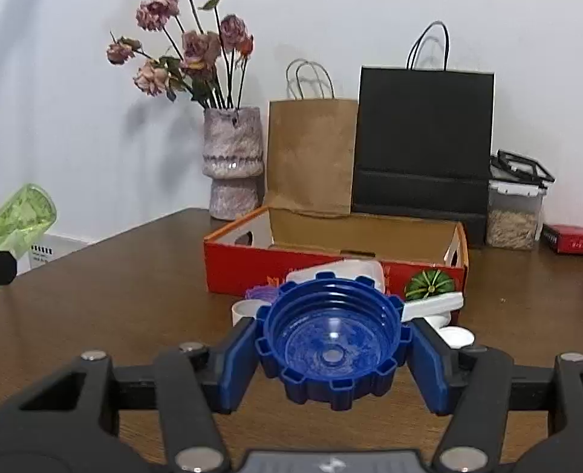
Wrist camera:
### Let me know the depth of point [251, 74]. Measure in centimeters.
98.0 cm.

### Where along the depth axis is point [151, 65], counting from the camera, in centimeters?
84.0 cm.

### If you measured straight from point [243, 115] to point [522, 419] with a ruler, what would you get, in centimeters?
76.8 cm.

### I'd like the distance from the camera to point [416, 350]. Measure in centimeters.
11.7 cm.

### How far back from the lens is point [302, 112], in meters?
0.910 m.

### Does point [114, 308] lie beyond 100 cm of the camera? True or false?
False.

